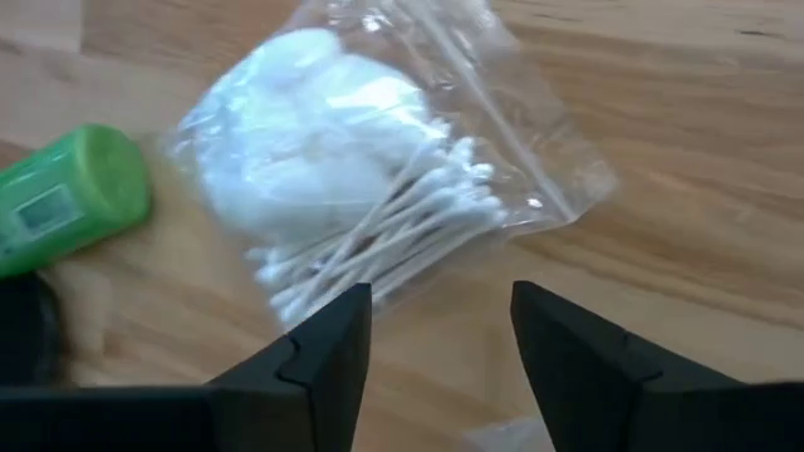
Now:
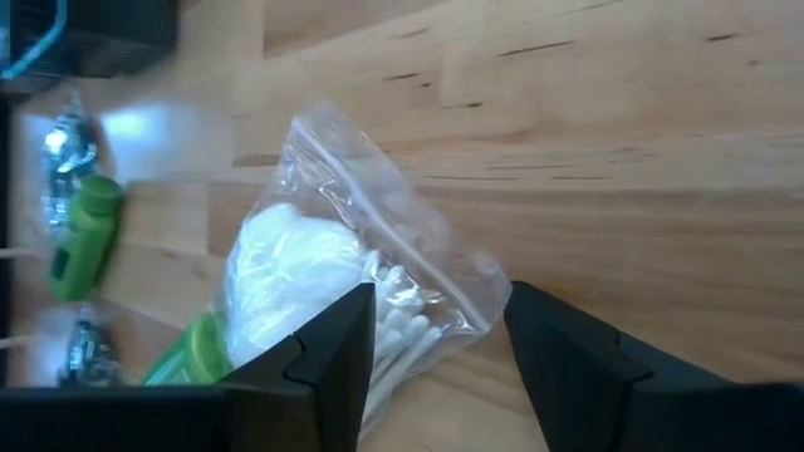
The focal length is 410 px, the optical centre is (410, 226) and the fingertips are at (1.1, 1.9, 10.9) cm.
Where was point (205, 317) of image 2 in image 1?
[90, 129]
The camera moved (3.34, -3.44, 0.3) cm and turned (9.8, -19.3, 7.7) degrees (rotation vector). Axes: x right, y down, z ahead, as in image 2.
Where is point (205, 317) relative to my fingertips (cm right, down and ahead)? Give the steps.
Match in image 1: (90, 129)
Lens distortion: small
With the camera's turn undone = (90, 129) rotated by (-9.8, 19.3, -7.7) degrees = (271, 239)
Shift in y = 239 - 317 = -78 px
Pixels from centre = 239 - 226 = 13 px
Depth = (focal length * move down - pixels from centre * move ahead) / shift = (410 * (-3.44) - 13 * 0.3) / (-78) = (-1410.4 - 3.9) / (-78) = -1414.3 / (-78) = 18.1 cm
Right of the camera = (x - centre x) * depth / focal length = (205 - 410) * 18.1 / 410 = -9.1 cm
Down from the camera = (y - centre y) * depth / focal length = (317 - 226) * 18.1 / 410 = 4.0 cm
Offset = (right, down, depth) - fingertips = (-9.1, 4.0, 18.1) - (1.1, 1.9, 10.9) = (-10.2, 2.1, 7.2) cm
Between the fingers? no
